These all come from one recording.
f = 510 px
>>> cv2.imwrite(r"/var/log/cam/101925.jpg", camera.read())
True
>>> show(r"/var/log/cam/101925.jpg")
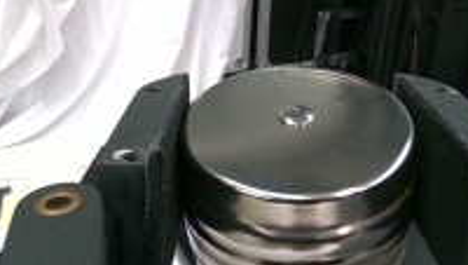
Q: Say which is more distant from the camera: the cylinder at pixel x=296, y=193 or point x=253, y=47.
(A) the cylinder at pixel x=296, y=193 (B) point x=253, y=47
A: (B)
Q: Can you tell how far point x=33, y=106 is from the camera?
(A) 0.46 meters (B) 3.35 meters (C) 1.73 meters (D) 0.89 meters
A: (C)
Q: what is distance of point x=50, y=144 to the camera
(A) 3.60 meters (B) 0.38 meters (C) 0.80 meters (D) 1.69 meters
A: (D)
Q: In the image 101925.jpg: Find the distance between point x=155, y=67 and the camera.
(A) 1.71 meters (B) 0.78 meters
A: (A)
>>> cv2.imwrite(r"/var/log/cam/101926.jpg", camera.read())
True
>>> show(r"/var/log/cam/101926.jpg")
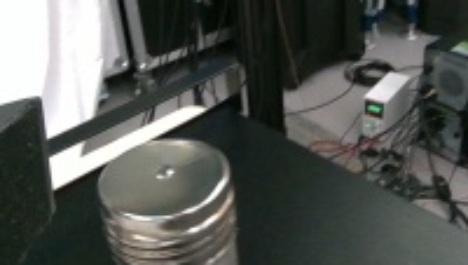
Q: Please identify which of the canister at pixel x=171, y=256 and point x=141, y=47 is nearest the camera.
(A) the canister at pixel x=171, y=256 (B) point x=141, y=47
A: (A)
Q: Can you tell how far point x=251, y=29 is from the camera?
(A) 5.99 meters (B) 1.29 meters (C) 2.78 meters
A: (B)
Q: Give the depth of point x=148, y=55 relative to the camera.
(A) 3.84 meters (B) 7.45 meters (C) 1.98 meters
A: (C)
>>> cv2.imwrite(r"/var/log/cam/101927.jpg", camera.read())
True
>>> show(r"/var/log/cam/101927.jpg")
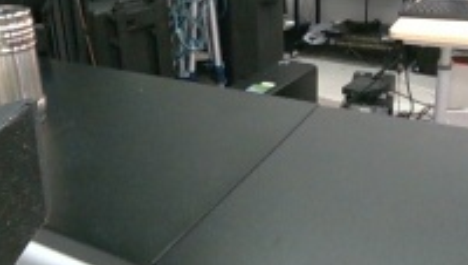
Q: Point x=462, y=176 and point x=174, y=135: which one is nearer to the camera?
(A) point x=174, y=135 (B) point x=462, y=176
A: (B)
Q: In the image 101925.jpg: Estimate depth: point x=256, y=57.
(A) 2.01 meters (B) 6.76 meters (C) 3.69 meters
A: (A)
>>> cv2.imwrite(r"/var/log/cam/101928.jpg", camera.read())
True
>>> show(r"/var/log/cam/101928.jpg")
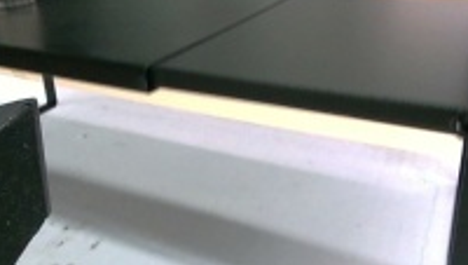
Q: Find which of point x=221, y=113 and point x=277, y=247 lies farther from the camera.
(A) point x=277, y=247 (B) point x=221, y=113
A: (B)
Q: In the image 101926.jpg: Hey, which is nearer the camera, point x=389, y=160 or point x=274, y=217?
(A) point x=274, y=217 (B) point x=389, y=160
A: (A)
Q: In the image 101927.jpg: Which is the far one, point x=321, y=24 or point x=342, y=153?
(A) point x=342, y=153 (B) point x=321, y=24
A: (B)
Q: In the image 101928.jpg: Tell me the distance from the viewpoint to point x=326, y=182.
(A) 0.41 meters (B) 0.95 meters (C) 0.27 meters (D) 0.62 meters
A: (A)
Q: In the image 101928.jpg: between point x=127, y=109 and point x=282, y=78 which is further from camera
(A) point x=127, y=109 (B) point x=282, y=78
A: (A)
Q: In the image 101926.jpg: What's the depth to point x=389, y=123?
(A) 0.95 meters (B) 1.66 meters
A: (B)
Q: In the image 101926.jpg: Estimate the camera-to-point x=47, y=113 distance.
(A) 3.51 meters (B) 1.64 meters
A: (B)
